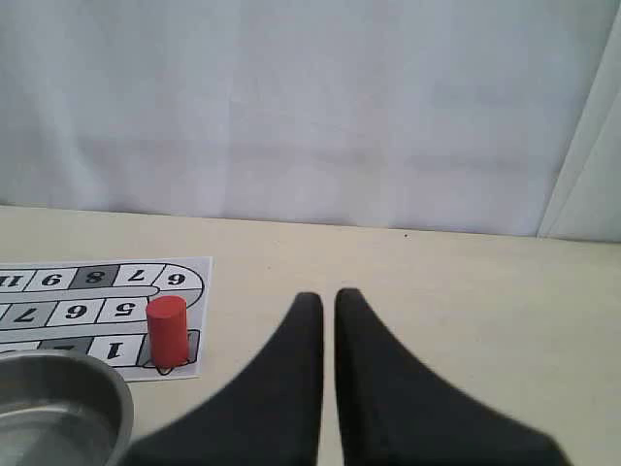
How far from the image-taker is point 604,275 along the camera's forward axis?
622 millimetres

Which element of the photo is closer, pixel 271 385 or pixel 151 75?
pixel 271 385

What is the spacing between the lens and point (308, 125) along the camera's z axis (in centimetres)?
67.1

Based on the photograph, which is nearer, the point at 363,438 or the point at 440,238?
the point at 363,438

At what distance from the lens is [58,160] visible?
720 mm

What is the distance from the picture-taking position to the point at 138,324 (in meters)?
0.49

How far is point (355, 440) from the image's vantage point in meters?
0.08

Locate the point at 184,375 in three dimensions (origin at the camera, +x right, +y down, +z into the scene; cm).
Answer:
(-11.0, 14.2, 42.5)

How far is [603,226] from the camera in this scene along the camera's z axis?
699 mm

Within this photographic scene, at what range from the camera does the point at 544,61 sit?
2.009 feet

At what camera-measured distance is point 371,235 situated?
702 millimetres

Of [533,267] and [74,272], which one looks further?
[533,267]

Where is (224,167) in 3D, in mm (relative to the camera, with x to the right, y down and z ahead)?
(-126, -69, 708)

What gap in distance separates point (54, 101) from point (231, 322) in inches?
16.89

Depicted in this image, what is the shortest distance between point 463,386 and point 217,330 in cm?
23.8

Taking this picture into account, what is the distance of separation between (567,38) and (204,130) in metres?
0.49

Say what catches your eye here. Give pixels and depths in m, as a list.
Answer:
- board (180, 281): 0.567 m
- bowl (114, 391): 0.349 m

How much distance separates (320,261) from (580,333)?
0.30 metres
